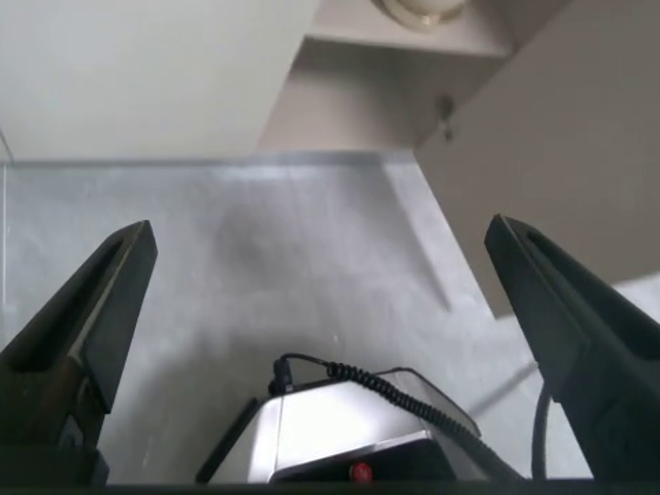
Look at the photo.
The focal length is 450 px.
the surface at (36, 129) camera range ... 59.7 centimetres.
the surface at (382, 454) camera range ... 61.2 centimetres.
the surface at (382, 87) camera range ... 101.0 centimetres.
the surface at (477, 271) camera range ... 92.5 centimetres.
